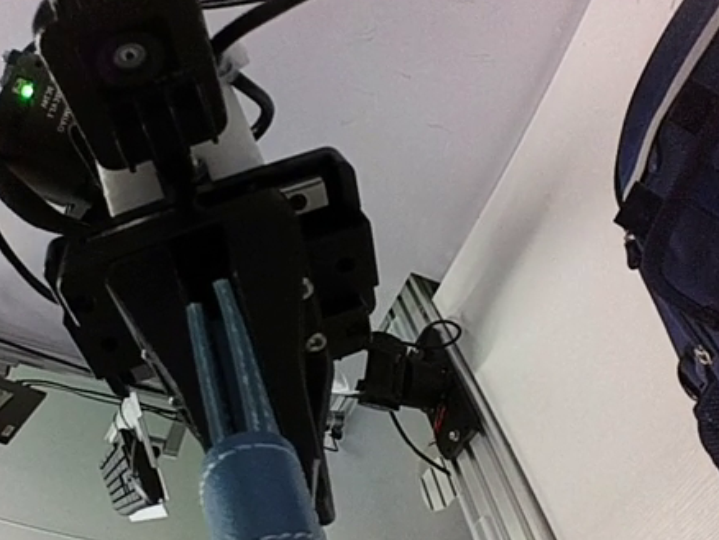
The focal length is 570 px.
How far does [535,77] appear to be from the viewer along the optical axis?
732 mm

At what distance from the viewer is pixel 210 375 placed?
0.367ft

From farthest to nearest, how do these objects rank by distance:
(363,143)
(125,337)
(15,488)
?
(15,488) > (363,143) > (125,337)

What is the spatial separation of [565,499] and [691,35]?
1.394 ft

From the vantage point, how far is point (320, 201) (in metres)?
0.178

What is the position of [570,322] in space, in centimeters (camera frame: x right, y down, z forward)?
(22.9, 5.5, 58.3)

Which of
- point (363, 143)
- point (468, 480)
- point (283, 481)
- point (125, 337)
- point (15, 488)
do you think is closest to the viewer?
point (283, 481)

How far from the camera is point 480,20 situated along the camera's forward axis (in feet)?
2.217

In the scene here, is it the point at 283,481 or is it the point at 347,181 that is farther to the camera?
the point at 347,181

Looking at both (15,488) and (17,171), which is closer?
(17,171)

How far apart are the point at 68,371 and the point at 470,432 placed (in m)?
0.606

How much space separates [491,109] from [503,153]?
0.071 m

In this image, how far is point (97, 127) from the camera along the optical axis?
0.119 meters

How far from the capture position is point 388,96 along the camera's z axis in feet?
2.320

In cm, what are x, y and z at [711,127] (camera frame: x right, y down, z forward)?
(17.3, -6.9, 23.5)

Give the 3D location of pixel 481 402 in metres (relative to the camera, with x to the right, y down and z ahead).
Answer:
(0.151, 0.160, 0.667)

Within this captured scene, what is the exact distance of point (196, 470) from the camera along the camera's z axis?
1.544m

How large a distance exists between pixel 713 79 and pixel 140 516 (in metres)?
1.014

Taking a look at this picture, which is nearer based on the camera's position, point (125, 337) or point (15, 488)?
point (125, 337)

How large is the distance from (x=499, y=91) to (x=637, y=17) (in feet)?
0.716

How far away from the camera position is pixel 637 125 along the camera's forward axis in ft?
1.158

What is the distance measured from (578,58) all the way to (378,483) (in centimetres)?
66.1

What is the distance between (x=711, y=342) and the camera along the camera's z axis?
292mm
